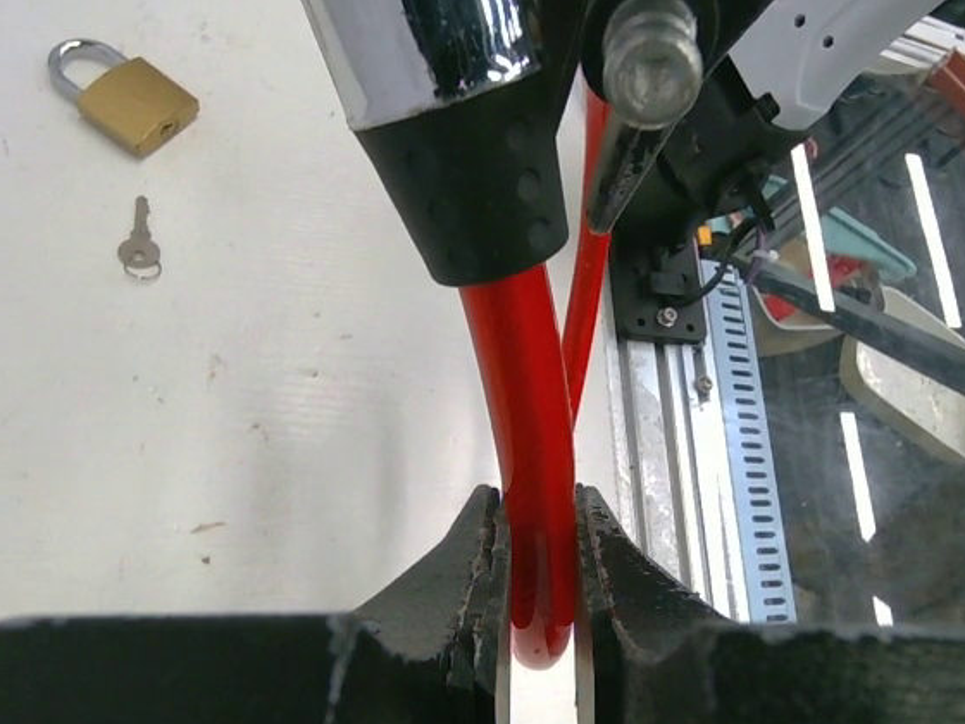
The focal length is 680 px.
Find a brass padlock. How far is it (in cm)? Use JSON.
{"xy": [130, 102], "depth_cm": 37.1}
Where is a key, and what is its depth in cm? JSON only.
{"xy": [138, 252], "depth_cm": 36.2}
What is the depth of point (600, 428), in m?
0.44
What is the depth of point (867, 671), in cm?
3.2
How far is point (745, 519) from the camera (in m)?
0.46
